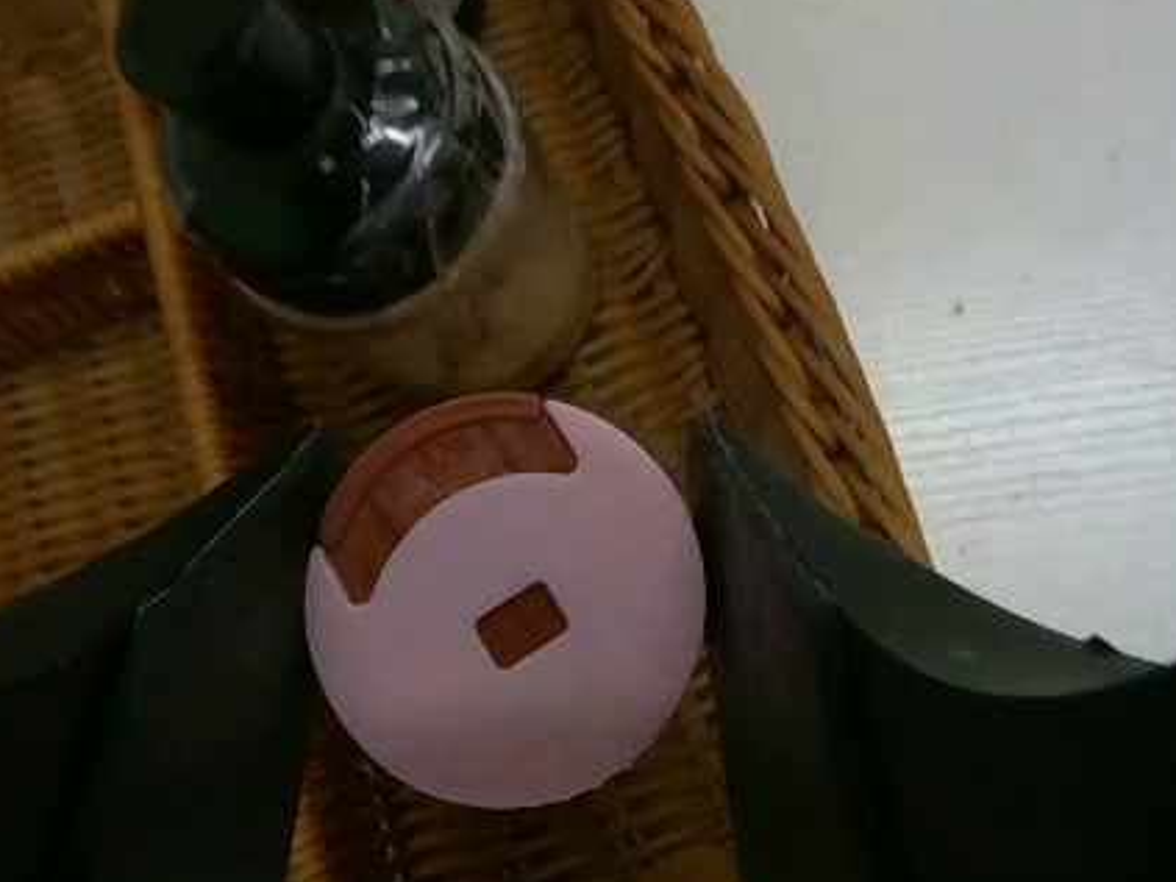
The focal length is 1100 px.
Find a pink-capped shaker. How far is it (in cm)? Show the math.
Position in the image: (521, 635)
Edges: (505, 396), (505, 805)
Size in the image = 805 - 396 = 409 px
Actual size ≈ 4.4 cm
Depth = focal length · actual size / size in the image = 1100 · 4.4 / 409 = 11.8 cm
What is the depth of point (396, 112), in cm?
17.6
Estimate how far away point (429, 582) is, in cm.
11.7
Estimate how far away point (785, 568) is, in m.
0.091
